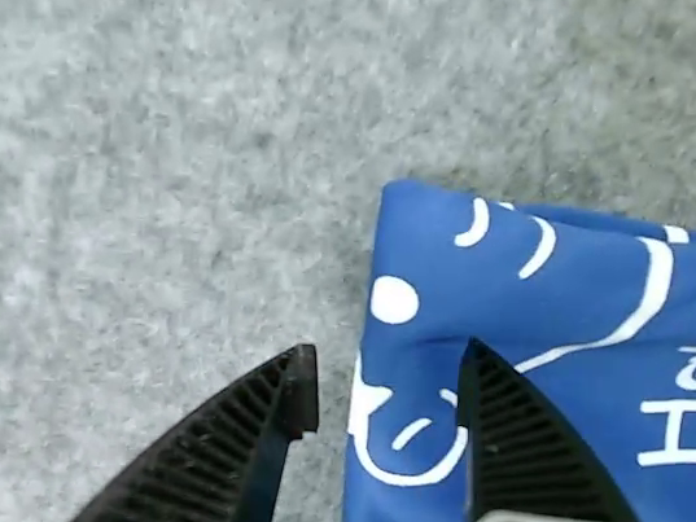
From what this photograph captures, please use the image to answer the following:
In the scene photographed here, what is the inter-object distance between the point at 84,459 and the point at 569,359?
12.1 cm

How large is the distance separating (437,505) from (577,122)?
3.78 inches

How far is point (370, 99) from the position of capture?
0.13 metres

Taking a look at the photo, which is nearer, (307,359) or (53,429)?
(307,359)

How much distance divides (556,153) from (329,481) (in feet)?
0.33

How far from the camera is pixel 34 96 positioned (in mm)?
129

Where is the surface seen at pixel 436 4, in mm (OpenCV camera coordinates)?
(19, -56, 131)

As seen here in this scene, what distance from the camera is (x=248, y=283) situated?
141 mm

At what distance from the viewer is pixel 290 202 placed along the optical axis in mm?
137

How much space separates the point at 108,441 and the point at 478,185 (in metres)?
0.11

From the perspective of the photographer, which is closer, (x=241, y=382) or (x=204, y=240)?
(x=241, y=382)

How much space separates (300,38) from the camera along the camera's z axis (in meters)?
0.13

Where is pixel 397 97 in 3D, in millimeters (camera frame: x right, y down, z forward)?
(11, -37, 134)

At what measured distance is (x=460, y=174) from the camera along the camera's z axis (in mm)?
138

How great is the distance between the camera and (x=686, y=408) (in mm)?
139

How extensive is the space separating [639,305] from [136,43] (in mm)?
120

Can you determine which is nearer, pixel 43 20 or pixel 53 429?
pixel 43 20

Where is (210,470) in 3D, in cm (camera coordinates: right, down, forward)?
(-2.1, 3.2, 8.9)

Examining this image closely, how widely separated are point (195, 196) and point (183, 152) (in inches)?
0.40

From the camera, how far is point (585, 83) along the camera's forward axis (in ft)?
0.45

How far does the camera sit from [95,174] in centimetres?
13.3
